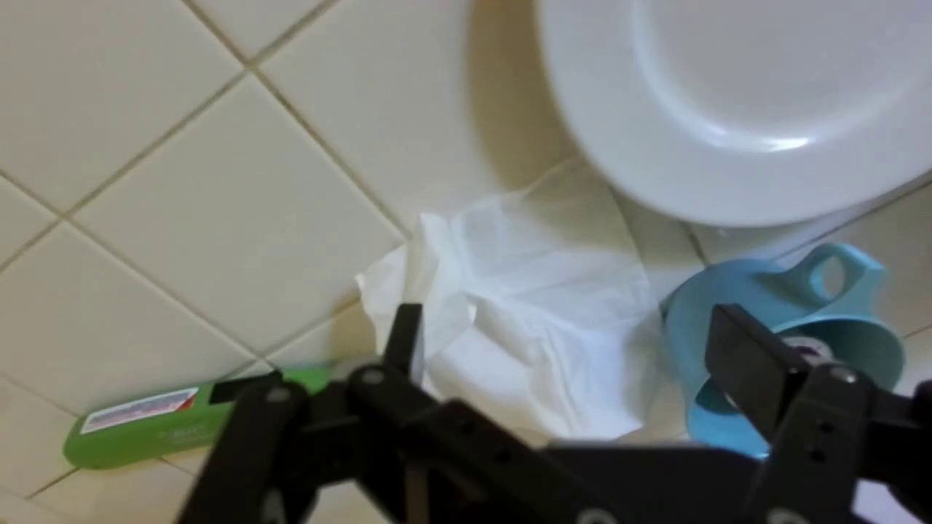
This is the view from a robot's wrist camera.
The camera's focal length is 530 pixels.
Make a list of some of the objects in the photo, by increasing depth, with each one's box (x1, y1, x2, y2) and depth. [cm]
- white plate: [537, 0, 932, 226]; 21.8 cm
- light blue cup: [665, 244, 904, 456]; 22.8 cm
- green marker: [63, 366, 333, 469]; 27.8 cm

